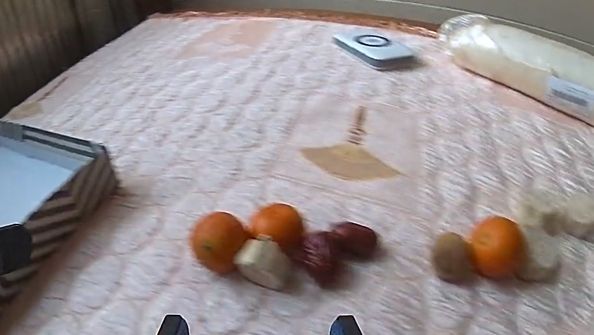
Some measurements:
Edge to edge, how wide is the white chunk seen at 261,261?
(a) 113 mm
(b) 72 mm
(c) 45 mm
(d) 29 mm
d
How far does the small orange seen at 496,241 lie from the point of view of this shot?
(a) 185 mm
(b) 101 mm
a
Please give distance of the small orange seen at 496,241 from the white chunk seen at 261,261.
(a) 395 mm
(b) 224 mm
(c) 698 mm
(d) 127 mm
d
Give the depth of the white chunk seen at 261,261 relative to the camera.
(a) 198 mm
(b) 376 mm
a
